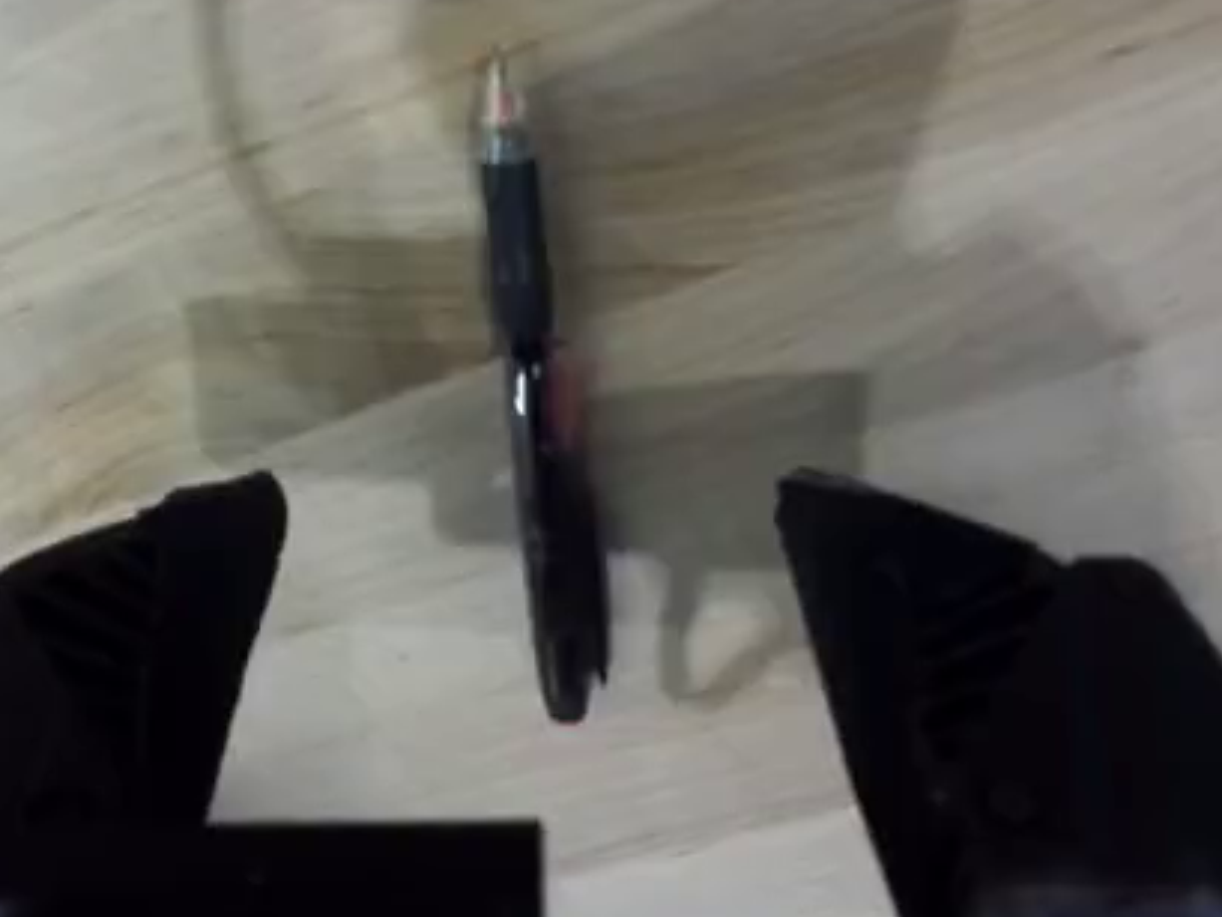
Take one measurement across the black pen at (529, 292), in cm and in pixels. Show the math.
Physical span ≈ 14.2 cm
Endpoints: (499, 57), (583, 715)
Span in pixels = √((583 - 499)² + (715 - 57)²) = 663 px
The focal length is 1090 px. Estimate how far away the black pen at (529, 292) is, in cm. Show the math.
Distance = focal length · physical span / span in pixels = 1090 · 14.2 / 663 = 23.3 cm
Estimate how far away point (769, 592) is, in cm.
23.9
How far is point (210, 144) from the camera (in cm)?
21.0
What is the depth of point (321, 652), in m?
0.26
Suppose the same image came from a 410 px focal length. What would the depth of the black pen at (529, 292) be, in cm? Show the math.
Distance = focal length · physical span / span in pixels = 410 · 14.2 / 663 = 8.8 cm
